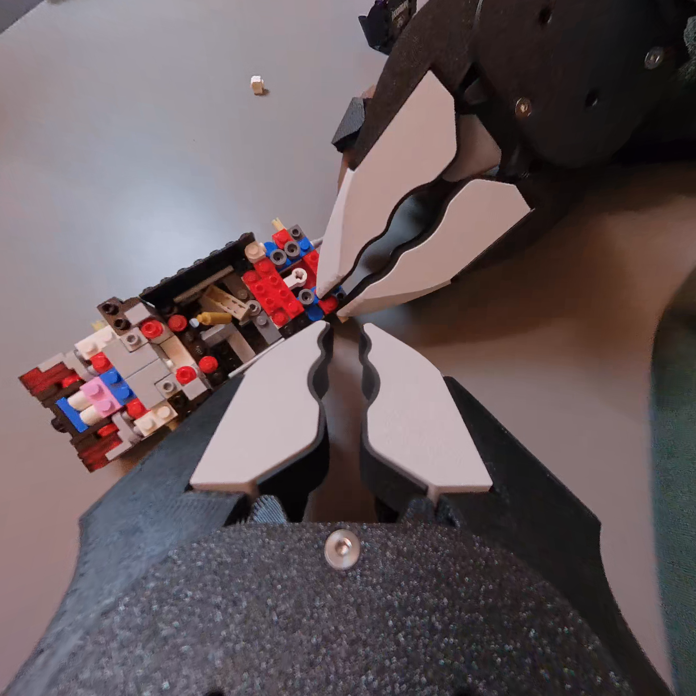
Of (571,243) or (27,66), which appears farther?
(27,66)

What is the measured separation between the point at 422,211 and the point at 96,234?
204 millimetres

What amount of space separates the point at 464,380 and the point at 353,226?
10.1 centimetres

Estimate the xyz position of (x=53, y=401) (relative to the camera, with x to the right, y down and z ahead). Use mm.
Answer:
(-119, 22, 118)

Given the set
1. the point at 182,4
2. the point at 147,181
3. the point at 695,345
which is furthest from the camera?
the point at 182,4

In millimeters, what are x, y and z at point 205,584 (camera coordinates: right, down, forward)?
(-22, 36, 45)

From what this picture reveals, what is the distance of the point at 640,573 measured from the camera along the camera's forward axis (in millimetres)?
136

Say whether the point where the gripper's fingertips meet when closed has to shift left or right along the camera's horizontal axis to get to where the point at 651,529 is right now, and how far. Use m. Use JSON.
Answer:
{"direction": "right", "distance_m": 0.149}

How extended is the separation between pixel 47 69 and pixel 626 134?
369 millimetres

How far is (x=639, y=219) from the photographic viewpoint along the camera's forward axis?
0.21 meters

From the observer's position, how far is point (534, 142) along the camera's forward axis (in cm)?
10.7

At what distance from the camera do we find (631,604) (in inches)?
5.19

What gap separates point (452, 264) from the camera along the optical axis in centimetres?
12.9

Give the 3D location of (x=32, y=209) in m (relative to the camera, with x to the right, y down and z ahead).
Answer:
(-0.193, -0.085, 0.179)

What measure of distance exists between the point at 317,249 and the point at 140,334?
0.10m

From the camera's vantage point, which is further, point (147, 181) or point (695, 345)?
point (147, 181)

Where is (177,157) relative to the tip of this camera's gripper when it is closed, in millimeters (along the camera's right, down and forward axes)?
(-116, -121, 57)

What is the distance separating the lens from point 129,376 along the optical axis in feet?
0.39

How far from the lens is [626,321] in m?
0.18

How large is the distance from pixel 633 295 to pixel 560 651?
22.5cm

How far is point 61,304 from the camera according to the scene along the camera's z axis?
6.34 inches

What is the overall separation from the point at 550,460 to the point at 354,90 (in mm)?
294

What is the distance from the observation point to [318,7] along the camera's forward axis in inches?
10.46

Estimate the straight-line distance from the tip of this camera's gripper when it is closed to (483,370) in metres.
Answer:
0.08

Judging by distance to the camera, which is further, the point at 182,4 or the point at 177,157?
the point at 182,4

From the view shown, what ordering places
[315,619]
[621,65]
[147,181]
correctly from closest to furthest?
1. [315,619]
2. [621,65]
3. [147,181]

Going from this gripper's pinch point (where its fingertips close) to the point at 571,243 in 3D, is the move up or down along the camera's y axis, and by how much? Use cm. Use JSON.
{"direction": "up", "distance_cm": 6.1}
